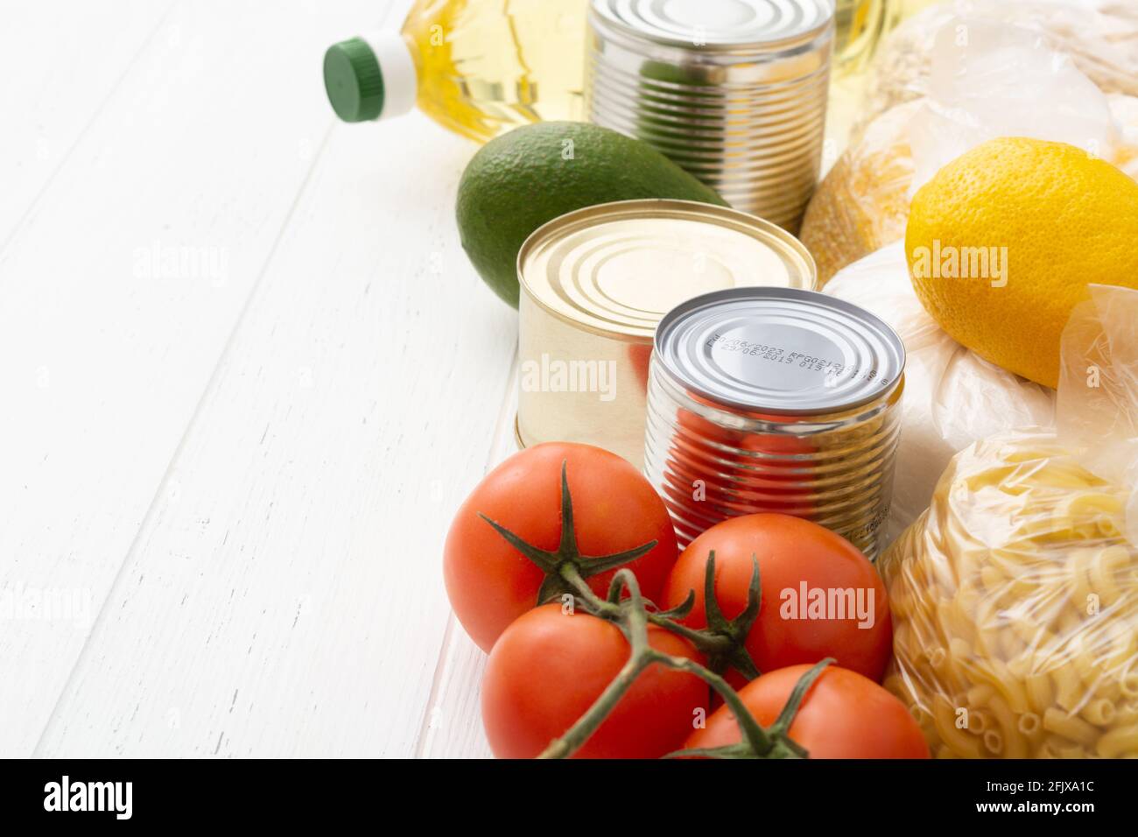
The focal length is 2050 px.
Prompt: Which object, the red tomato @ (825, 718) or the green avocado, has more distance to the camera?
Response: green avocado

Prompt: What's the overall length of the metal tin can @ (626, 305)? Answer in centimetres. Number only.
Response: 9.5

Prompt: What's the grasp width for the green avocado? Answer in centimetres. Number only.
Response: 7.1

